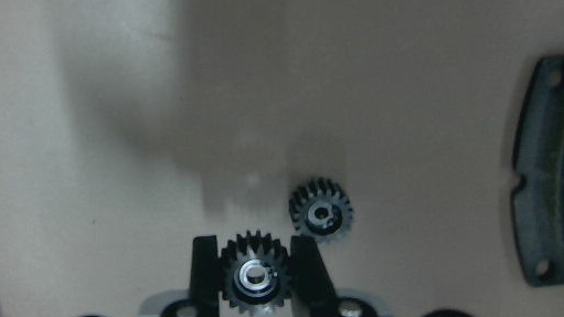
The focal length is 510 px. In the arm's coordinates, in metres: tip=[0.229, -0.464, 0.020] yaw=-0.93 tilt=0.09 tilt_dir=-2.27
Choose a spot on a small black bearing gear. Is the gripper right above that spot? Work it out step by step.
Small black bearing gear: at (253, 260)
Where the gripper would land: (253, 268)
Gap right in the picture ≈ -0.001 m
Gap up in the picture ≈ 0.011 m
Picture right, in the arm's axes = (cos(yaw), sin(yaw)) = (cos(-0.93), sin(-0.93)) = (0.598, -0.802)
Picture up, in the arm's axes = (-sin(yaw), cos(yaw)) = (0.802, 0.598)
Move = gap right × picture right + gap up × picture up = -0.001 × (0.598, -0.802) + 0.011 × (0.802, 0.598) = (0.008, 0.007) m
New position = tip + move = (0.229, -0.464) + (0.008, 0.007) = (0.237, -0.457) m
Length of the move = √(0.008² + 0.007²) = 0.011 m
Lined up (within 0.02 m)? 0.011 < 0.02, so yes
